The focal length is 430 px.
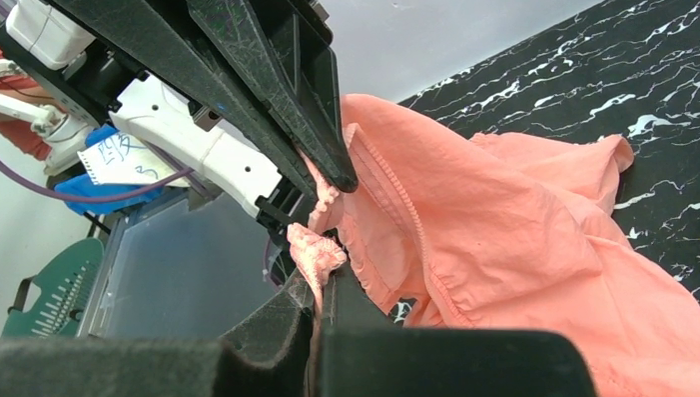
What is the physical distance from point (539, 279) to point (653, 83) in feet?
1.145

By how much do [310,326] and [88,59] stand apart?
47.3 cm

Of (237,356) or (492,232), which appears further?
(492,232)

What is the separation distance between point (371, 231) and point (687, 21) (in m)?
0.567

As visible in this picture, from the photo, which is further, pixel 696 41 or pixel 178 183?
pixel 178 183

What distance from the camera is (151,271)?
788 mm

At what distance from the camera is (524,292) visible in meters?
0.345

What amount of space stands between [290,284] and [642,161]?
489 millimetres

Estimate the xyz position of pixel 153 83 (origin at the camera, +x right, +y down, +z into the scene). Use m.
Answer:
(-0.217, -0.127, 0.479)

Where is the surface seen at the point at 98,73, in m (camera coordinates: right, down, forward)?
(-0.262, -0.130, 0.451)

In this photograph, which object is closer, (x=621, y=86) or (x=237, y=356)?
(x=237, y=356)

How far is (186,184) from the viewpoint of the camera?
2.725 ft

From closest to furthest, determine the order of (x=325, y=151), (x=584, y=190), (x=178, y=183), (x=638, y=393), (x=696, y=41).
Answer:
(x=325, y=151)
(x=638, y=393)
(x=584, y=190)
(x=696, y=41)
(x=178, y=183)

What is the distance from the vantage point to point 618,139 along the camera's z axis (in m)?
0.451

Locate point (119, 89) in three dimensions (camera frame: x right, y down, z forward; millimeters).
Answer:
(-247, -116, 464)

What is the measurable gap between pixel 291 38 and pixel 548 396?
164mm

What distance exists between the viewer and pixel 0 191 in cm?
209.7

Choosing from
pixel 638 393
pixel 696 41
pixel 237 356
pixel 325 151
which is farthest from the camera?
pixel 696 41

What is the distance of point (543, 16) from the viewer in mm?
700

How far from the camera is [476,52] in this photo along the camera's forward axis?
0.721m

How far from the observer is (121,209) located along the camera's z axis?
3.257ft

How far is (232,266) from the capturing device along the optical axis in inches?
27.06

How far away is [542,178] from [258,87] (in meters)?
0.418
